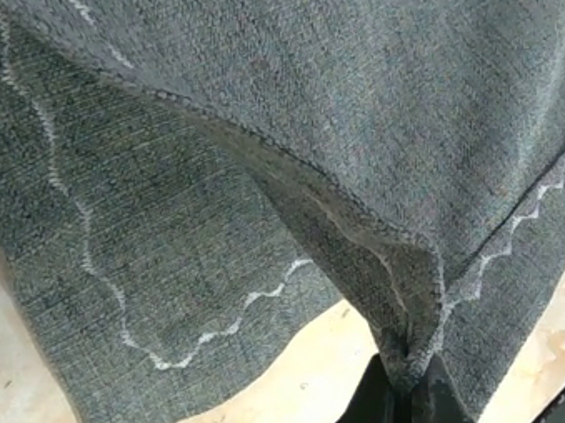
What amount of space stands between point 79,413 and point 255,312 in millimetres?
56

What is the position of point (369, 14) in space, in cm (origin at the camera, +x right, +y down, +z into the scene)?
(2.6, -5.8, 21.8)

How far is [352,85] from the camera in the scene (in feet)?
0.72

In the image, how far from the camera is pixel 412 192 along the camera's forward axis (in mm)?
240

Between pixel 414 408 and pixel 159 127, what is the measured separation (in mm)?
101

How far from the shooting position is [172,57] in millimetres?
180

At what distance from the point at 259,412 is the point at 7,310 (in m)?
0.09

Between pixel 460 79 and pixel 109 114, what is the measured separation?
125 mm

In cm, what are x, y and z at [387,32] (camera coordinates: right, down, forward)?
(3.3, -5.5, 22.4)

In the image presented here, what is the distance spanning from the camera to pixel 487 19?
0.25m

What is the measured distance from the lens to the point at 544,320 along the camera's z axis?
365 millimetres

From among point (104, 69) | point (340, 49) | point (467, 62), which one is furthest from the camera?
point (467, 62)

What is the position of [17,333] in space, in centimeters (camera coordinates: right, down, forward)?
(-5.8, 2.8, 17.1)

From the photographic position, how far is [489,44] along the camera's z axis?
0.815ft

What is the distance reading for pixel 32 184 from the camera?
165 millimetres

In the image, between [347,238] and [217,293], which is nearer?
[347,238]

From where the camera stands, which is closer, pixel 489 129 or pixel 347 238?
pixel 347 238

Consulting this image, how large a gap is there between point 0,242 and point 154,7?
62 mm

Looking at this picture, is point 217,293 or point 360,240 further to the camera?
point 217,293

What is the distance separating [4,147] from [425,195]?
13.3cm

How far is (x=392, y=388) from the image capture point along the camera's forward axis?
0.12 meters

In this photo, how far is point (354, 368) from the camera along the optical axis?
0.855ft

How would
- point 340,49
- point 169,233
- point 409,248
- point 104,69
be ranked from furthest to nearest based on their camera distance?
1. point 340,49
2. point 169,233
3. point 104,69
4. point 409,248
